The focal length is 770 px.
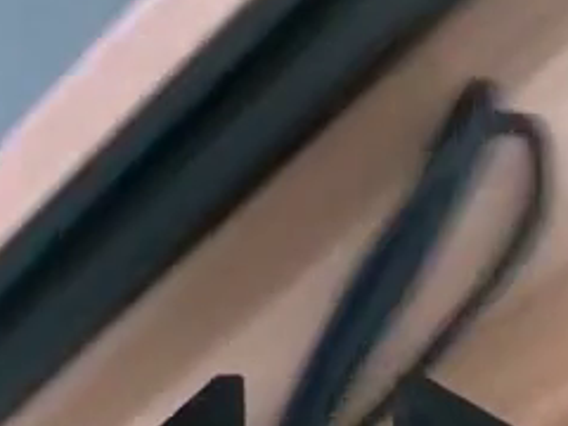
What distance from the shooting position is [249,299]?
0.435 ft

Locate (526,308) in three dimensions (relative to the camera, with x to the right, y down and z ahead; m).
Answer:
(0.039, 0.015, 0.123)

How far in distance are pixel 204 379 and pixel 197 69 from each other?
0.054m

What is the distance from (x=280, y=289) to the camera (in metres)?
0.131

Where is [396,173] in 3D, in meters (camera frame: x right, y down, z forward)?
(0.018, -0.006, 0.127)

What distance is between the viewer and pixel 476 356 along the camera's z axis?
4.88 inches

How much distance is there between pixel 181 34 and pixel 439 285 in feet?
0.186

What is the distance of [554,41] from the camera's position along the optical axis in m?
0.123

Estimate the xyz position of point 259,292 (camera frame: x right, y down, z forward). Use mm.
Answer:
(-4, 14, 132)

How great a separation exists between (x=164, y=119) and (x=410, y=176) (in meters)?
0.041

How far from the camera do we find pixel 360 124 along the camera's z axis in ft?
0.422

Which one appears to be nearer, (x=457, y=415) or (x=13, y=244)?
(x=457, y=415)

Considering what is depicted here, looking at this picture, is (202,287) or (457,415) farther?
(202,287)

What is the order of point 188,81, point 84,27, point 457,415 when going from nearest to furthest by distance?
point 457,415
point 188,81
point 84,27

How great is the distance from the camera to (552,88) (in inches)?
4.83

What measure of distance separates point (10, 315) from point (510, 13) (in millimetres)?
94

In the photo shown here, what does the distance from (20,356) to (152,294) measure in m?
0.025

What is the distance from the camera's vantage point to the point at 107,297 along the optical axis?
131 millimetres

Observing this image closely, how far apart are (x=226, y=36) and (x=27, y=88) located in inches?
40.77

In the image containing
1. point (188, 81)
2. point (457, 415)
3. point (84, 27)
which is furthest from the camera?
point (84, 27)

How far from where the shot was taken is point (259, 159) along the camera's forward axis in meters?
0.125

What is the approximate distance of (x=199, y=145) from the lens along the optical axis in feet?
0.388

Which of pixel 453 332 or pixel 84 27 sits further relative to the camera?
pixel 84 27
